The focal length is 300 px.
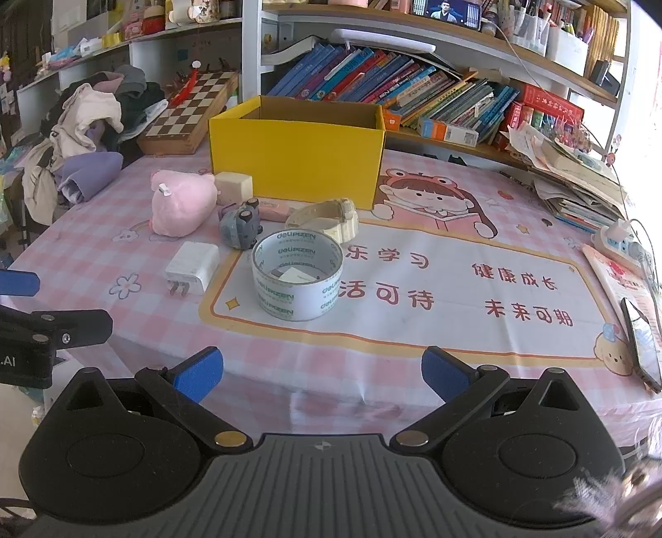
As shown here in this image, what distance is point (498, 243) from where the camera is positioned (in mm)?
393

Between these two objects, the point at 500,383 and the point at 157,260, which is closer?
the point at 500,383

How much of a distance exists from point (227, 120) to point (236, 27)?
0.690 m

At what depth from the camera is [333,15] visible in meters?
0.539

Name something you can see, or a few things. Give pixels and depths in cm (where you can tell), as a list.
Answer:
- tape roll [298, 279]
- pink plush pig [180, 203]: 31.5 cm
- white charger [193, 267]: 27.7 cm
- cream watch [331, 217]
- cream block [234, 186]: 39.0 cm
- power strip [621, 240]

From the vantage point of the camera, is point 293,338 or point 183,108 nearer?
point 293,338

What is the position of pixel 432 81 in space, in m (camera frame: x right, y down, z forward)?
(0.270, -0.466, 0.603)

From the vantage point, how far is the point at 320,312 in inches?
10.79

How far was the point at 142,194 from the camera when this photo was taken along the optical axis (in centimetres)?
44.0

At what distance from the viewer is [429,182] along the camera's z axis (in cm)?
52.9

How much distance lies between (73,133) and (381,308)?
66.3 centimetres

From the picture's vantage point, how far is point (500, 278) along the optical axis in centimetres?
33.4

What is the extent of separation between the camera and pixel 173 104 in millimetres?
592

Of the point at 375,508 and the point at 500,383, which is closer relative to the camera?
the point at 375,508

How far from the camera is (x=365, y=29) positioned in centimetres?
64.5

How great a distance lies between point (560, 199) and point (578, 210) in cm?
4.8

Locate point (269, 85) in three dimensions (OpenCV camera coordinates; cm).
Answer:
(-13.1, -49.2, 68.7)

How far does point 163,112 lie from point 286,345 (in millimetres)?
644
